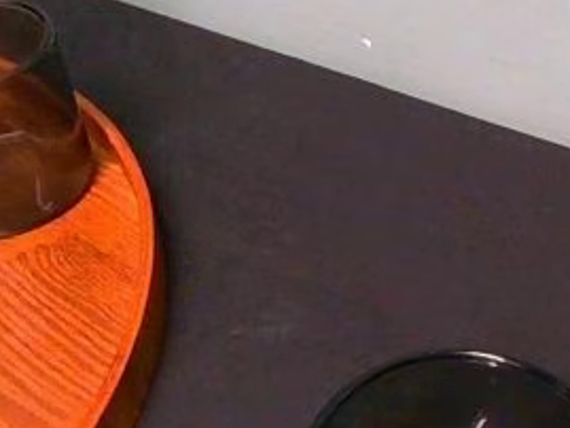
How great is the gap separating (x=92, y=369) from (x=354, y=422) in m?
0.110

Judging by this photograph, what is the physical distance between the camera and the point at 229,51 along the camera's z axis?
42.1cm

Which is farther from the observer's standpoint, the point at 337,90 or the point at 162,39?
the point at 162,39

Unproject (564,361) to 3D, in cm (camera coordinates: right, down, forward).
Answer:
(8.8, 4.7, 25.2)

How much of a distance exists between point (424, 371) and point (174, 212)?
0.165 metres

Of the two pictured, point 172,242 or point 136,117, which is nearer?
point 172,242

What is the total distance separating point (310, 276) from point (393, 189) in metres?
0.056

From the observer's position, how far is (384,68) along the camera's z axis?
0.384 metres

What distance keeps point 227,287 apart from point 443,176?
0.321 ft

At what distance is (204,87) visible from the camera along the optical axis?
1.304 feet

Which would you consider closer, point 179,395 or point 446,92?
point 179,395

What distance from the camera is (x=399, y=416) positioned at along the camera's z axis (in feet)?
0.612

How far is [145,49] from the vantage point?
42.9 cm

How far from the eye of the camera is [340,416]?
0.590ft

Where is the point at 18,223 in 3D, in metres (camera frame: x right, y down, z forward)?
(-0.092, 0.004, 0.312)

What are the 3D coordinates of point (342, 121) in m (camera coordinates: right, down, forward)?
(0.026, -0.040, 0.366)

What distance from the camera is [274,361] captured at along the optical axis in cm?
26.6

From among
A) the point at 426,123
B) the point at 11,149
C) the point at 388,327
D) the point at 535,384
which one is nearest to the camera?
the point at 535,384

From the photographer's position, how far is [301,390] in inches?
10.06

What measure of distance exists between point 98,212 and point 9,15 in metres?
0.078

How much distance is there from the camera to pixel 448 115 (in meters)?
0.363

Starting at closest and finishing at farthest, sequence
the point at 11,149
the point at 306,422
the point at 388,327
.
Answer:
the point at 306,422
the point at 388,327
the point at 11,149

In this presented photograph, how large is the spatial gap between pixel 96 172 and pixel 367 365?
140mm
